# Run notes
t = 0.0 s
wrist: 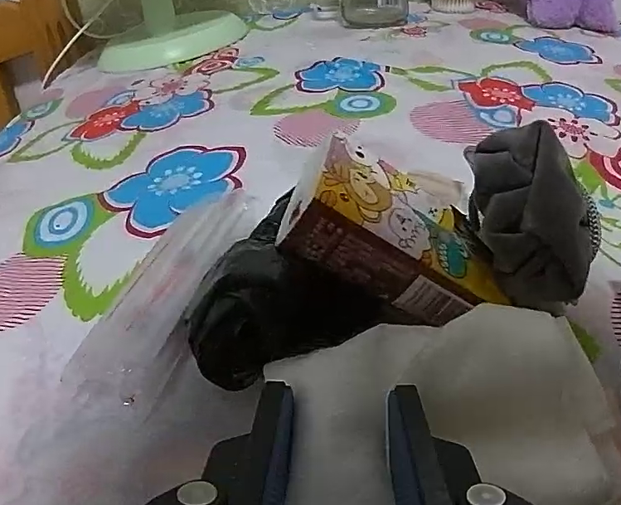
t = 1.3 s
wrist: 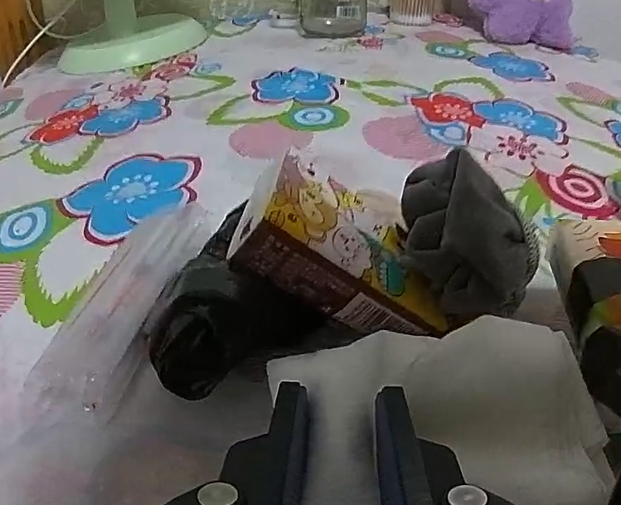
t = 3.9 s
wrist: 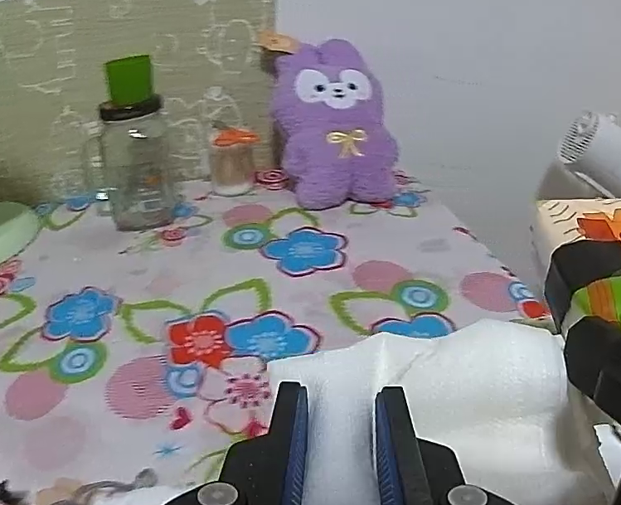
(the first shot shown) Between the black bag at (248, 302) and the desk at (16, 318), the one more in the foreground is the black bag.
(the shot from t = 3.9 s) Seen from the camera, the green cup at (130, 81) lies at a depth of 49.2 cm.
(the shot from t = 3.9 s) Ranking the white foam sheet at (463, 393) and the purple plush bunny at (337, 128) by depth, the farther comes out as the purple plush bunny.
